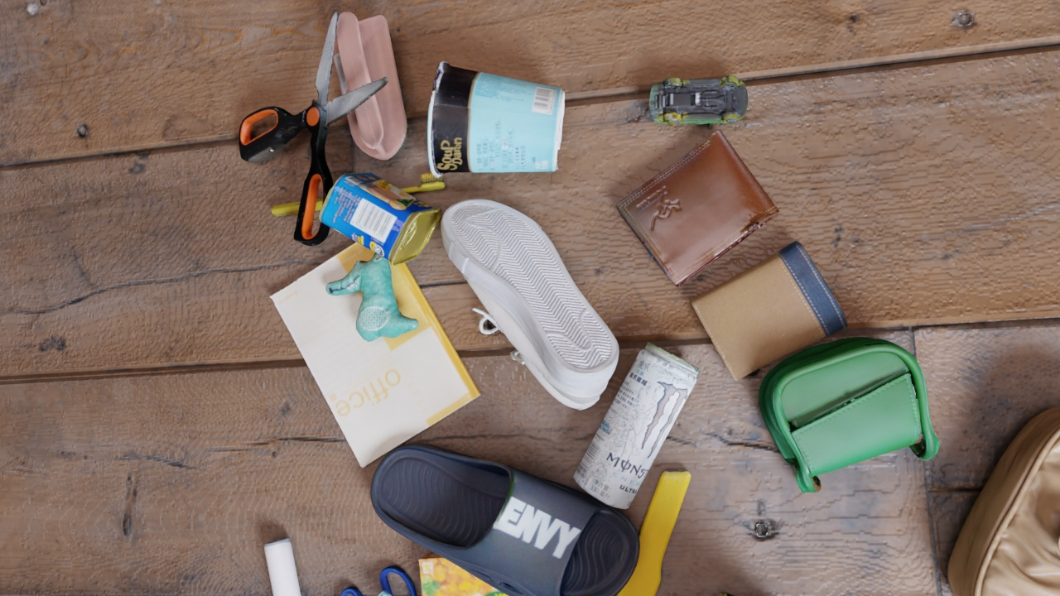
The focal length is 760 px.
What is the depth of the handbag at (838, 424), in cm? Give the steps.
Edge pixels: (766, 428), (925, 382)
Real span ≈ 14.4 cm
Span in pixels = √((925 - 766)² + (428 - 382)²) = 166 px
Depth = focal length · real span / span in pixels = 760 · 14.4 / 166 = 65.9 cm
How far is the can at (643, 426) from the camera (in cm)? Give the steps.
Edge pixels: (675, 355), (597, 500)
Real span ≈ 15.1 cm
Span in pixels = √((675 - 597)² + (500 - 355)²) = 165 px
Depth = focal length · real span / span in pixels = 760 · 15.1 / 165 = 69.6 cm
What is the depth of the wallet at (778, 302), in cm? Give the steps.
Edge pixels: (713, 345), (824, 280)
Real span ≈ 11.8 cm
Span in pixels = √((824 - 713)² + (345 - 280)²) = 129 px
Depth = focal length · real span / span in pixels = 760 · 11.8 / 129 = 69.5 cm
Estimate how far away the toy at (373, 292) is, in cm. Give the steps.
Edge pixels: (357, 260), (395, 338)
Real span ≈ 8.7 cm
Span in pixels = √((395 - 357)² + (338 - 260)²) = 87 px
Depth = focal length · real span / span in pixels = 760 · 8.7 / 87 = 76.0 cm
